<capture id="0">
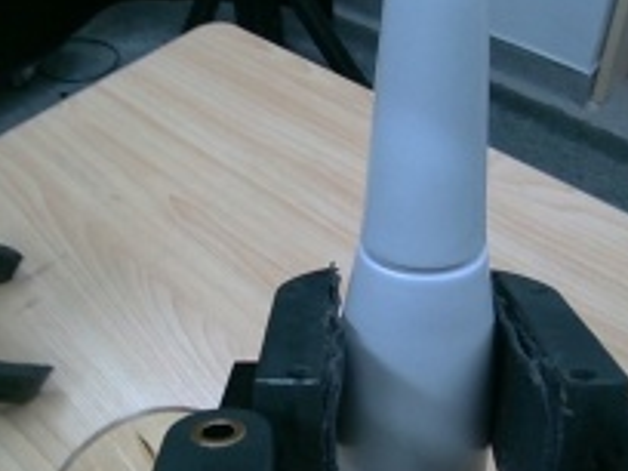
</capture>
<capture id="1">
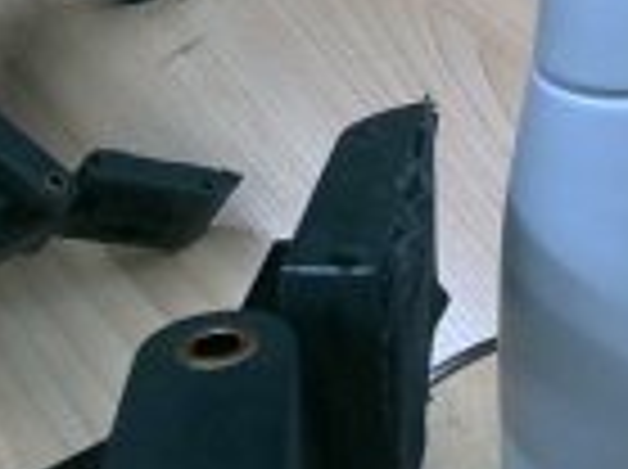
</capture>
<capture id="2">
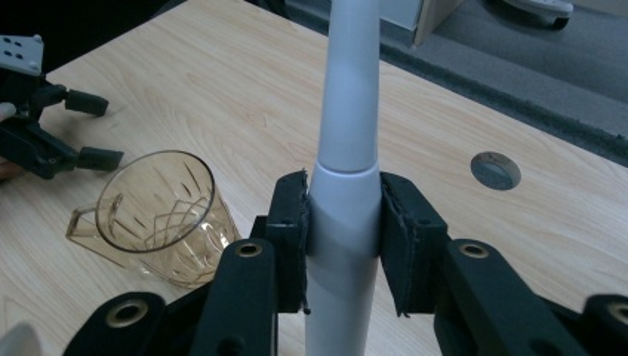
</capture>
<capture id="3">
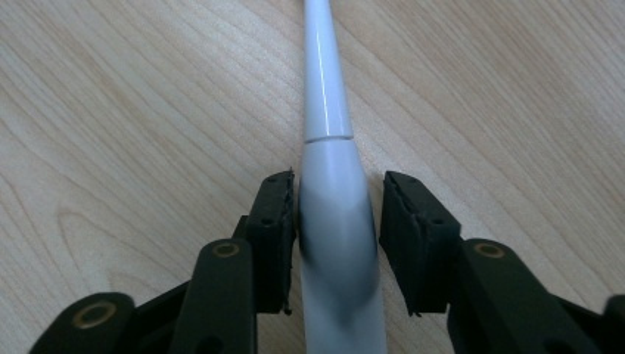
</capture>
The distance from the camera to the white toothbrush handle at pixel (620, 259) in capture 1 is 0.081 m.
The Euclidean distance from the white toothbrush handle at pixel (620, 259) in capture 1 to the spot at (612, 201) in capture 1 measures 0.005 m.
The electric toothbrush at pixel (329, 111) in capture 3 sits 0.085 m from the camera.
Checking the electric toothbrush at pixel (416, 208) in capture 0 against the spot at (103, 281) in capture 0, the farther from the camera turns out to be the spot at (103, 281) in capture 0.
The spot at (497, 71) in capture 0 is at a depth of 1.499 m.
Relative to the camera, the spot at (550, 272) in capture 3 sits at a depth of 0.114 m.
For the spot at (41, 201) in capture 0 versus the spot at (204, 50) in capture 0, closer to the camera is the spot at (41, 201) in capture 0.
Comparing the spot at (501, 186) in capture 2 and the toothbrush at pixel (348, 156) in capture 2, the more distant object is the spot at (501, 186) in capture 2.
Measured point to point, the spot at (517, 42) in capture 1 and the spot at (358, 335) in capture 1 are 0.213 m apart.
